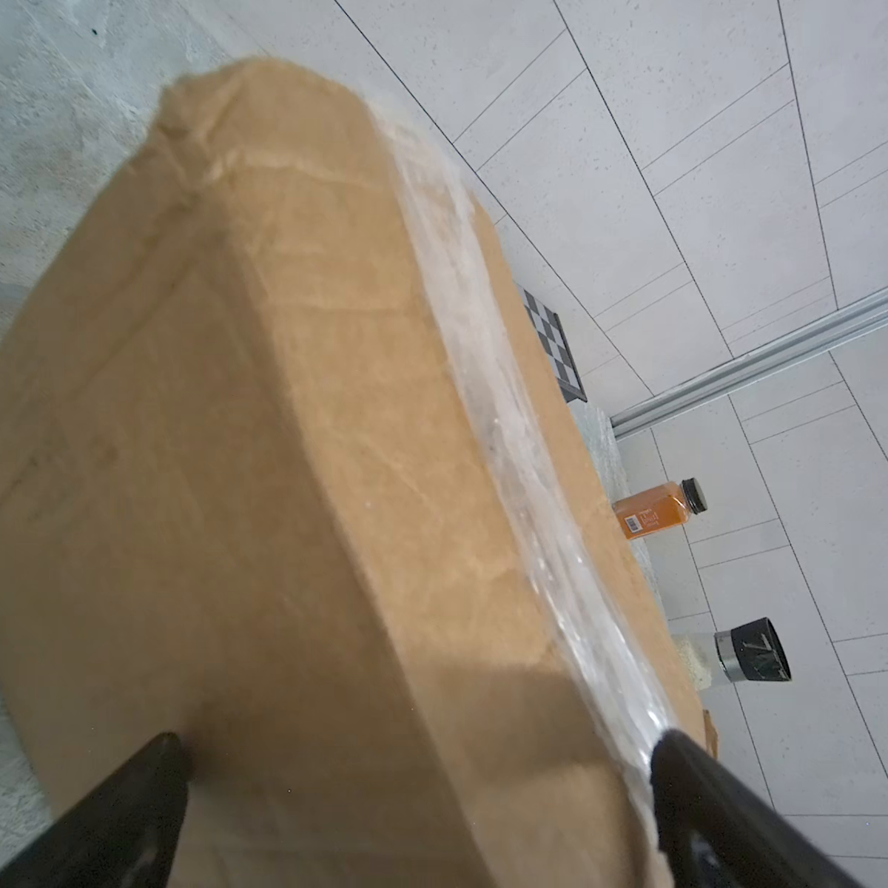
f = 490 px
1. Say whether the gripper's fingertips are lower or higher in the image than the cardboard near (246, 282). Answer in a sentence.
In the image, the gripper's fingertips appear lower than the cardboard near (246, 282).
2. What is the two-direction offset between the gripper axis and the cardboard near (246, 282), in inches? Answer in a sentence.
Aligning the claw with the cardboard near (246, 282) in the tool frame takes 0.9 in to the left and 3.1 in up.
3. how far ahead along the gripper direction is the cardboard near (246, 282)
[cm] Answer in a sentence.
Depth-wise, along the approach, the cardboard near (246, 282) lies in front of the fingers by 0.9 cm.
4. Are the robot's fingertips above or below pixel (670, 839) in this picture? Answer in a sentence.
In the picture, the robot's fingertips are above pixel (670, 839).
